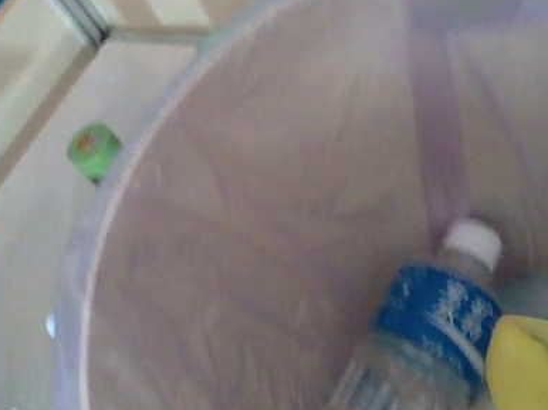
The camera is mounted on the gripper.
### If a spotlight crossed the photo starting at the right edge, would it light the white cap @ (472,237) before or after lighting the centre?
before

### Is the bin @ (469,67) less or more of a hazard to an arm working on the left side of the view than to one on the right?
less

